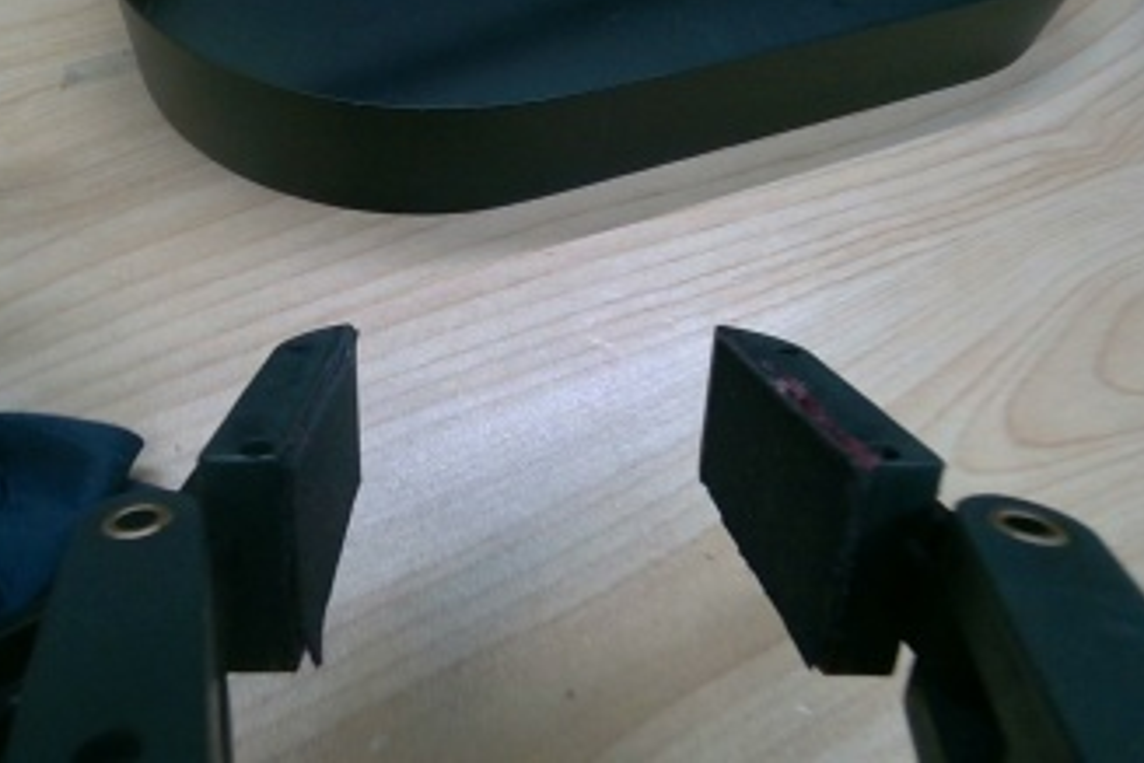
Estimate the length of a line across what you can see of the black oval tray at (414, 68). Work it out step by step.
Physical span ≈ 23.5 cm
Edges: (141, 68), (998, 68)
Span in the image = 998 - 141 = 857 px
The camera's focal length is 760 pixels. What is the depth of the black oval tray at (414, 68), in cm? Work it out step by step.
Depth = focal length · physical span / span in the image = 760 · 23.5 / 857 = 20.8 cm
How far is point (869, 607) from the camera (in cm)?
7.1
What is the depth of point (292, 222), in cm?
17.2
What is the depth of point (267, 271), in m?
0.163
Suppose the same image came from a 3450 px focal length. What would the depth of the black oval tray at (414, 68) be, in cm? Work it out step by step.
Depth = focal length · physical span / span in the image = 3450 · 23.5 / 857 = 94.6 cm
